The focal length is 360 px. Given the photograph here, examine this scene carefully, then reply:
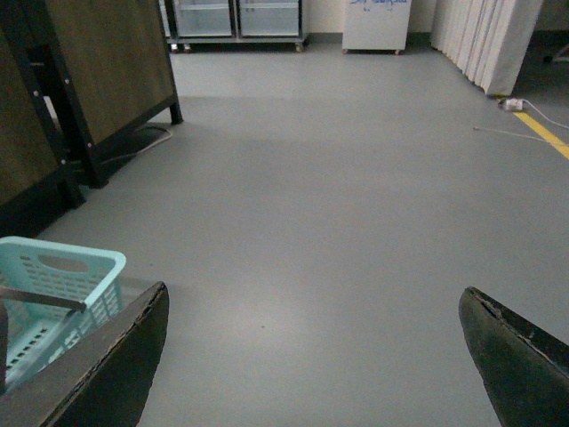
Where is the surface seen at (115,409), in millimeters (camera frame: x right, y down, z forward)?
(-35, 40, 73)

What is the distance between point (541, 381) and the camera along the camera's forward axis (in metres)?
0.072

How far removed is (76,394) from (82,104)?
4.126ft

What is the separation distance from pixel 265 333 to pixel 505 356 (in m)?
0.665

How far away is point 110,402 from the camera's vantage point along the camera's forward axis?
7.2 cm

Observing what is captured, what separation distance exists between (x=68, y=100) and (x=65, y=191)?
0.280 m

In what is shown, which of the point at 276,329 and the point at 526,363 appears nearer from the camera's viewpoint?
the point at 526,363

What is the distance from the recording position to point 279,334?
0.704 metres

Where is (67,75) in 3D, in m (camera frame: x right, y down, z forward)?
(-0.639, -0.419, 1.030)

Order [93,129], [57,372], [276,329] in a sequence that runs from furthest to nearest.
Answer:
[93,129]
[276,329]
[57,372]

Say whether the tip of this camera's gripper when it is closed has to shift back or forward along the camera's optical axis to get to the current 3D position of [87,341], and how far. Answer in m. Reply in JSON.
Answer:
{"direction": "back", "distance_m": 0.027}

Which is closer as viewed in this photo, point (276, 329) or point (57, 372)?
point (57, 372)

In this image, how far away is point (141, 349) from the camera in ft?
0.268

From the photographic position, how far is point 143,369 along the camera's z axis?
0.275ft

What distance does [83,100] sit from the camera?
1103 mm

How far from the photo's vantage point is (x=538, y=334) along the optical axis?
0.077 m

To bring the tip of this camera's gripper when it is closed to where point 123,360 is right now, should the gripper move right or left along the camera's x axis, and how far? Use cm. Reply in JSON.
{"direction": "left", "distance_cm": 4.2}

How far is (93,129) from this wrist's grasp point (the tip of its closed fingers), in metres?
1.280

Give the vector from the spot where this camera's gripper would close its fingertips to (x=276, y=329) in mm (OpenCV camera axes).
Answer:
(-24, 203, 614)

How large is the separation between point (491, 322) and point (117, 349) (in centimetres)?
8.6

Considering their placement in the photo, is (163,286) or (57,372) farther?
(163,286)

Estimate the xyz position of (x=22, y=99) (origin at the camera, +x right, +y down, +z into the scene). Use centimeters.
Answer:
(-68.3, -30.9, 91.3)

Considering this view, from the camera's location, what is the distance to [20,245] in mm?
658

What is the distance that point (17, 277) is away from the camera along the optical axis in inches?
27.21

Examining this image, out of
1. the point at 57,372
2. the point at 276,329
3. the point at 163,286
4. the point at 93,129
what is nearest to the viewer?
the point at 57,372

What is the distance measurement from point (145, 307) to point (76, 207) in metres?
1.209

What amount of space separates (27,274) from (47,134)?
1.620 ft
